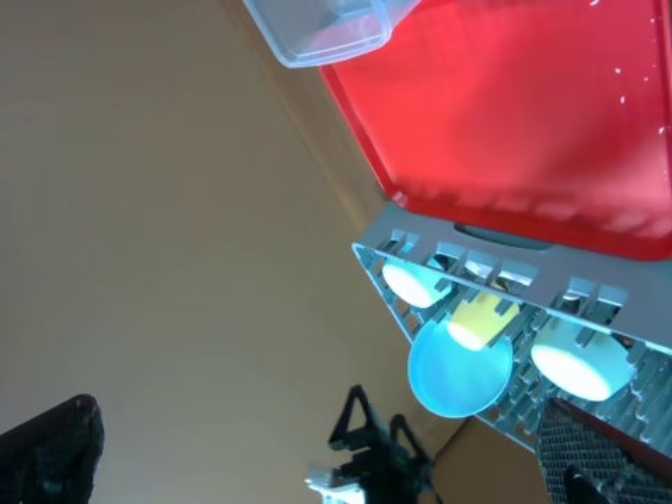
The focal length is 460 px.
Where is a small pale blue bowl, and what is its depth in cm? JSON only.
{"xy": [458, 377], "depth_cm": 73.9}
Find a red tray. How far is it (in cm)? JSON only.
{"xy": [508, 105], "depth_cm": 45.3}
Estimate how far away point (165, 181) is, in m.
0.713
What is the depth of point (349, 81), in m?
0.612
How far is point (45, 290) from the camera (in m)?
0.653
